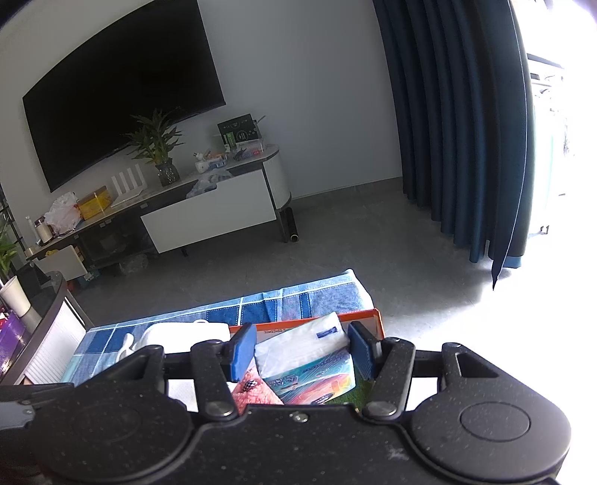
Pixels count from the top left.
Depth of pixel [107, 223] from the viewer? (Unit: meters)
1.24m.
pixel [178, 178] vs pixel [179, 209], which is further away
Pixel [178, 178].
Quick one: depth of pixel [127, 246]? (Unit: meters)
1.41m.
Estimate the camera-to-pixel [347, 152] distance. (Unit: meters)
1.50m.
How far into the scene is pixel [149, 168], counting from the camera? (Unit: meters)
1.39m.
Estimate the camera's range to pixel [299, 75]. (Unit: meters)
1.24m.
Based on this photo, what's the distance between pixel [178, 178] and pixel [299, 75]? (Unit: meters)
0.83m.
